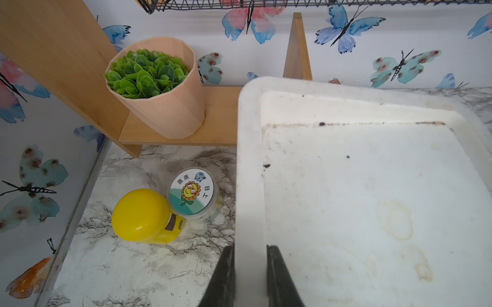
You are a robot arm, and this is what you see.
(1) would 230 mm of forward travel leave the gripper short of the yellow-capped container at pixel (143, 217)
Answer in JSON.
Solution: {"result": false}
(2) I need the distance between the fingertips and the round jar at pixel (193, 195). (in mm) Answer in JSON.
Solution: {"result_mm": 210}
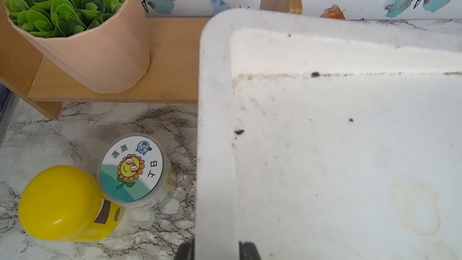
(3) would 60 mm of forward travel leave the gripper short of the yellow container at pixel (61, 204)
Answer in JSON.
Solution: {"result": true}
(4) I need the distance between the fingertips and the plant pot at pixel (90, 48). (in mm) Answer in JSON.
Solution: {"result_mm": 221}
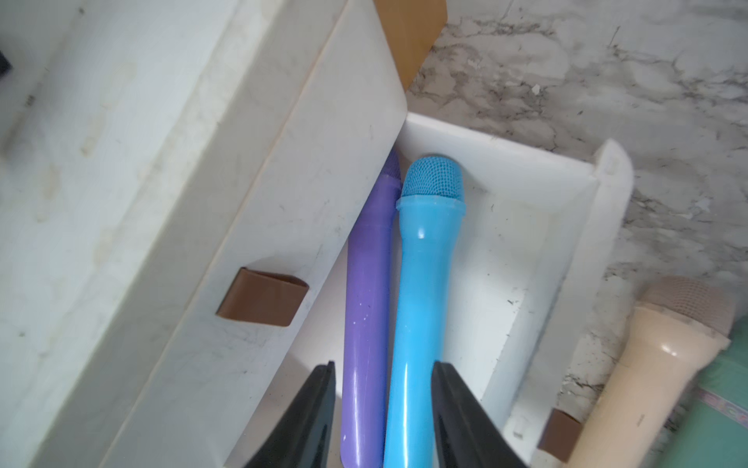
(5) would 88 mm of forward travel leave the gripper short of the beige microphone at pixel (648, 365)
Answer in JSON.
Solution: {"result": false}
(6) I need the distance between the fingertips and the blue microphone at pixel (424, 283). (in mm) Answer in JSON.
Solution: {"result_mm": 88}
